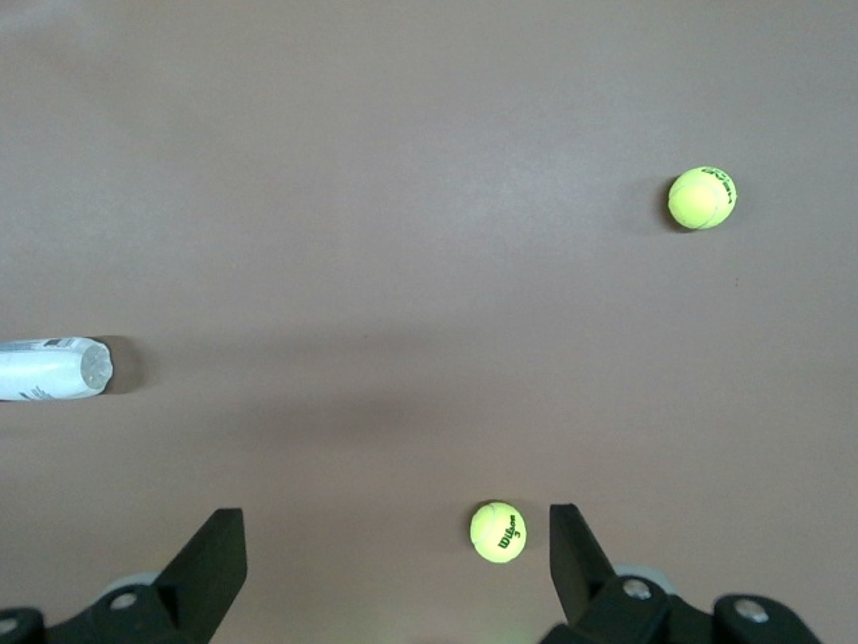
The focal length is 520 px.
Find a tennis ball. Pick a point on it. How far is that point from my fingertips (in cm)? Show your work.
Where the fingertips would meet: at (398, 513), depth: about 16.4 cm
Tennis ball: at (499, 533), depth: about 61.6 cm
Forward = object depth - fingertip depth = 61.6 - 16.4 = 45.2 cm
Right of the fingertips: about 9.1 cm
Down from the fingertips: about 18.9 cm
Total distance = sqrt(forward^2 + right^2 + down^2) = sqrt(45.2^2 + 9.1^2 + 18.9^2) = 49.8 cm
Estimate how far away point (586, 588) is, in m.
0.115
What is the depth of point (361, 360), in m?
0.644
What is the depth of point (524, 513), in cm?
66.6
